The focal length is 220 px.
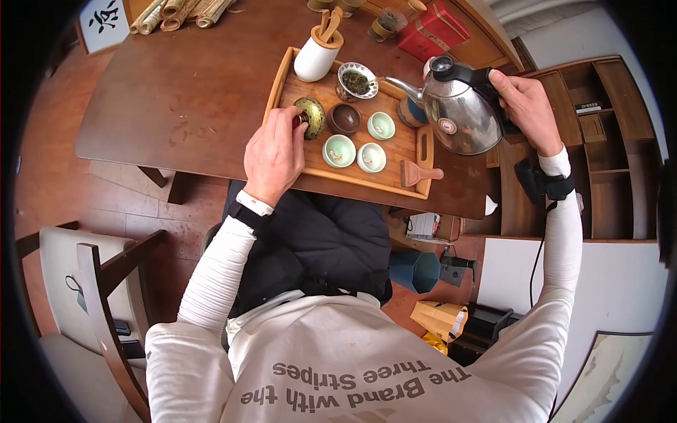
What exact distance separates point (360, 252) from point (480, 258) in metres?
1.730

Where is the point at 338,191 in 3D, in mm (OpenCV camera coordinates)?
(-8, -43, 405)

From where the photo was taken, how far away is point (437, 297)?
1.450m

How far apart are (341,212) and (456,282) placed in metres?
1.427

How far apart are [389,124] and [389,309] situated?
1.131 meters

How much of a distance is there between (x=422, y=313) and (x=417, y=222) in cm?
71.0

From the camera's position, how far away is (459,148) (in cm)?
33.1

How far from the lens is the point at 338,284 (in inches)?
18.50

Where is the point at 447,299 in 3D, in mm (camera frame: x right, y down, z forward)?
(831, 678, 1487)

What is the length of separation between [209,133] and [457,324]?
165.5 cm

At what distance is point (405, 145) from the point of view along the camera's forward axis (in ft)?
1.528

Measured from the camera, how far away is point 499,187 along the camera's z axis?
132.0cm

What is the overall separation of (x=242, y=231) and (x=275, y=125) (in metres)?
0.148

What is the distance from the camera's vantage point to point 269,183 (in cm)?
28.4

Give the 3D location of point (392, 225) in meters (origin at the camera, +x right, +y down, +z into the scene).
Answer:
(0.238, 0.054, 1.023)

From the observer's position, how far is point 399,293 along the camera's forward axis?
126.2 cm

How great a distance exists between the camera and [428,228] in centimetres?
91.5

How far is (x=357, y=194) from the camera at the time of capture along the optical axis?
42.2 centimetres
